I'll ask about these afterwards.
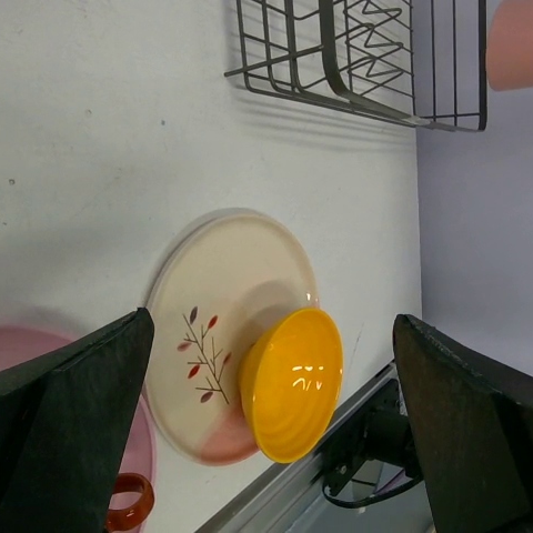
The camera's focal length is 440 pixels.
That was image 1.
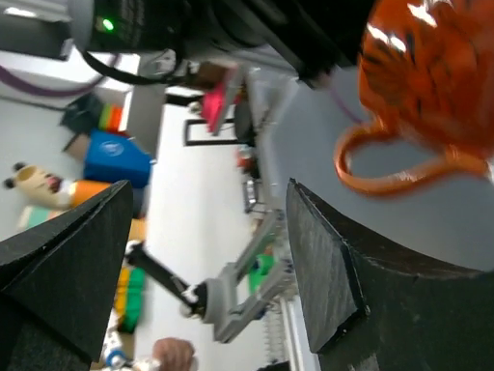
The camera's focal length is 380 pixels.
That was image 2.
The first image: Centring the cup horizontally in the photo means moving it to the right.
